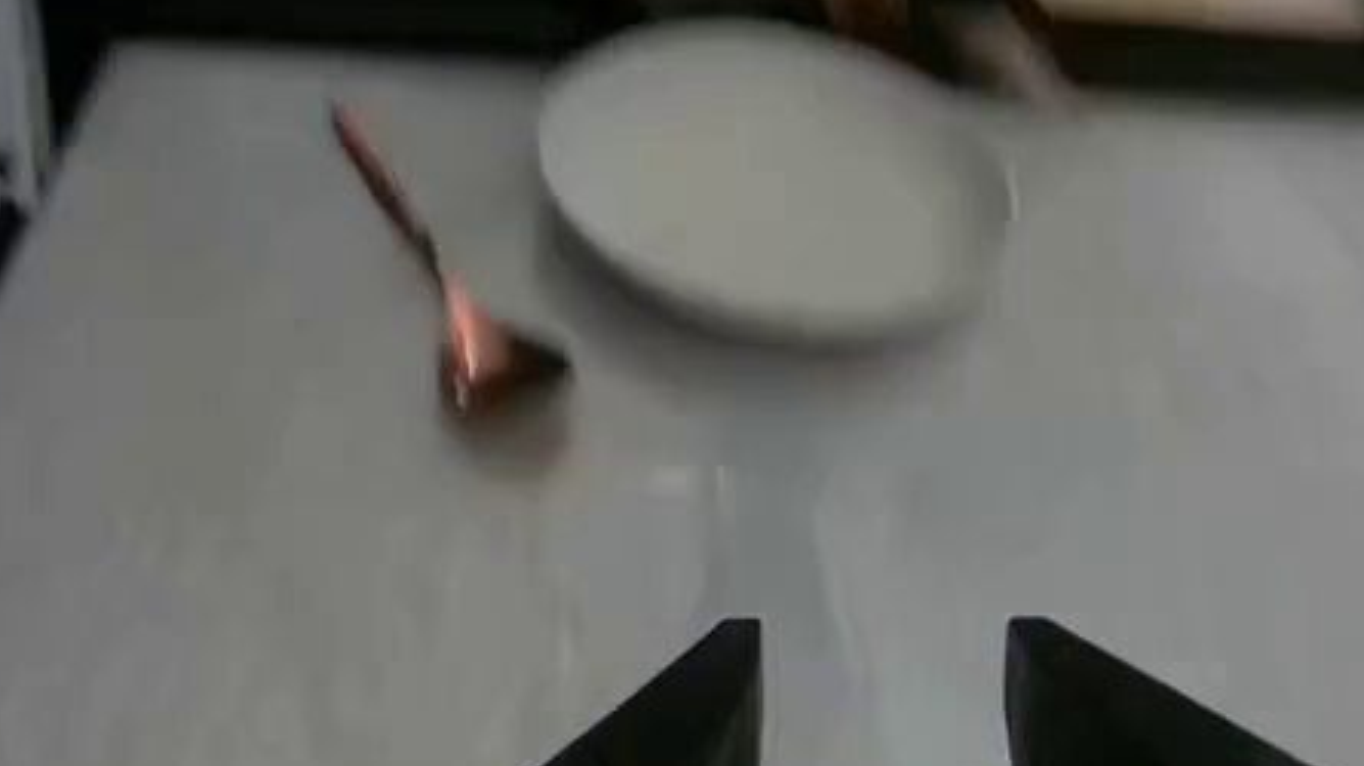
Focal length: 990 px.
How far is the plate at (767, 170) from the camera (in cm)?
39.6
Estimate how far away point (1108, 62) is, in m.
0.54
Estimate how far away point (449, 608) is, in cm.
28.0
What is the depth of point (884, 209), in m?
0.43
